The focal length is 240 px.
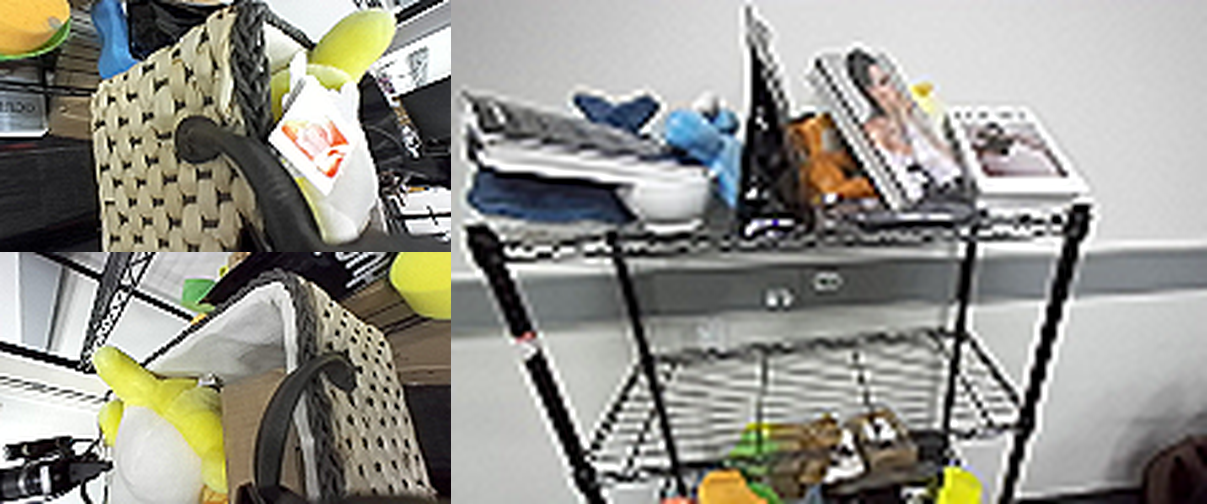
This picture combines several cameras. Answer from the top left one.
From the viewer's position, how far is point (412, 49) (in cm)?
175.9
